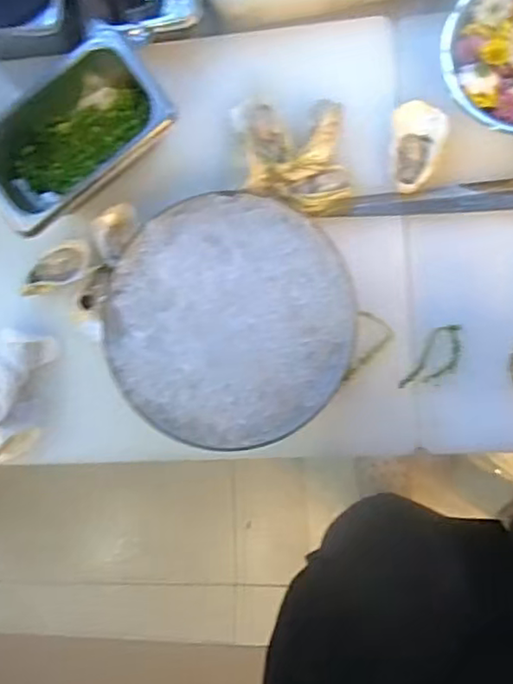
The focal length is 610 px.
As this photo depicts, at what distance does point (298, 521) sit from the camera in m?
1.420

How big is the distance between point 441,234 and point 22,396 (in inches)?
16.34

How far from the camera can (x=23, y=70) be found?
1.804 feet

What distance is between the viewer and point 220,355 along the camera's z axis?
1.694 ft

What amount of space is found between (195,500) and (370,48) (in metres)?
1.145

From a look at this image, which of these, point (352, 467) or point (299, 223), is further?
point (352, 467)

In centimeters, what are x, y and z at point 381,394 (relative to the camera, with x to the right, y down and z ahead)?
(11.1, 4.6, 53.9)

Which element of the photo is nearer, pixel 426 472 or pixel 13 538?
pixel 426 472

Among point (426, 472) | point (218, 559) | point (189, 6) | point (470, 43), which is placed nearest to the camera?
point (470, 43)

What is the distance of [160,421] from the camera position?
20.68 inches

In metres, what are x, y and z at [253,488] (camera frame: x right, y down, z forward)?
(-0.005, 0.339, 1.437)

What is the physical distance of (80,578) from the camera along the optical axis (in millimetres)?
1489

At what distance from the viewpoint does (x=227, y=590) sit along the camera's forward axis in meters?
1.445

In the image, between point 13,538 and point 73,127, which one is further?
point 13,538

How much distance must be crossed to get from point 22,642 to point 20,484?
0.413 metres

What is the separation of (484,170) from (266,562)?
1121 millimetres

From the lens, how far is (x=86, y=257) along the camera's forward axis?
22.31 inches

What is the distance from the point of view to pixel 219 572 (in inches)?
57.03

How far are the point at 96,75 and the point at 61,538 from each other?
4.026 feet

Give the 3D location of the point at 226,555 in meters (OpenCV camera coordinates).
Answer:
(-0.069, 0.494, 1.448)

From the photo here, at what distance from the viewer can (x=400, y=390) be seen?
537 millimetres

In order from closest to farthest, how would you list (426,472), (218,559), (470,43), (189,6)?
(470,43) < (189,6) < (426,472) < (218,559)

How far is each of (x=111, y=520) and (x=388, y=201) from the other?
1.204 metres
